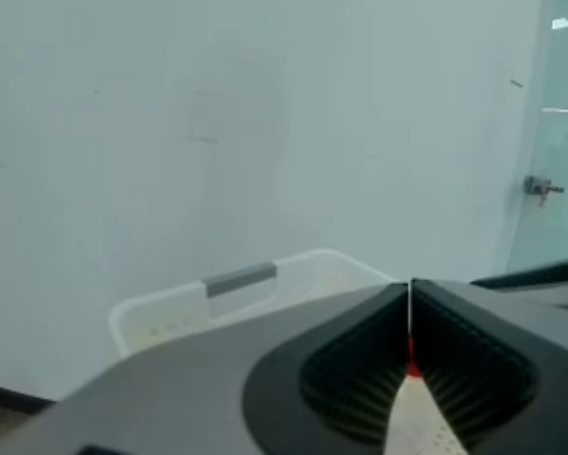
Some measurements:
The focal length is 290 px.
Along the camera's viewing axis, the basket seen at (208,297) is 29cm out.
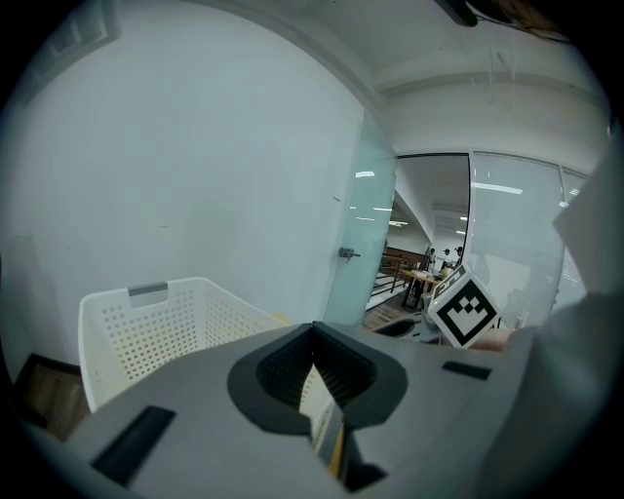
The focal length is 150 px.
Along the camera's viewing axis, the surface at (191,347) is 27cm out.
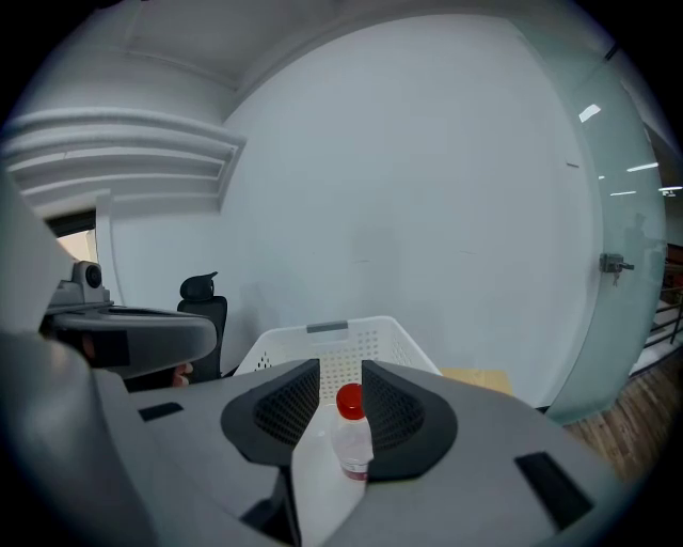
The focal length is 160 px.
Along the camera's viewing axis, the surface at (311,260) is 86cm out.
